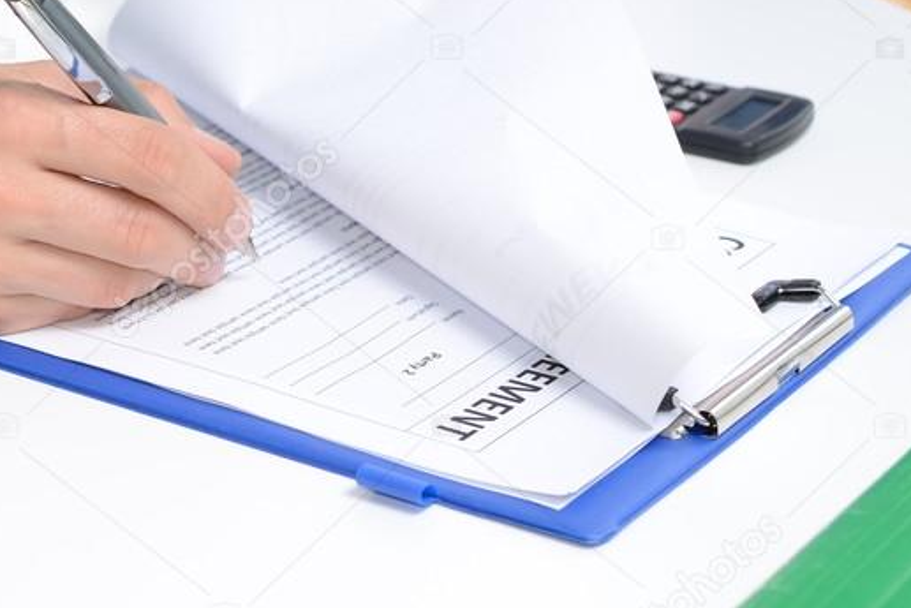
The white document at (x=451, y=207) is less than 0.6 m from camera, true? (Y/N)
N
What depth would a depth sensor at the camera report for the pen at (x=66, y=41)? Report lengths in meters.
0.825 m
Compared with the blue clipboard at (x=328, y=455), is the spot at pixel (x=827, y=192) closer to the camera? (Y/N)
N
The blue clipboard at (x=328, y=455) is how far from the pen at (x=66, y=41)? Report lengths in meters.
0.153 m
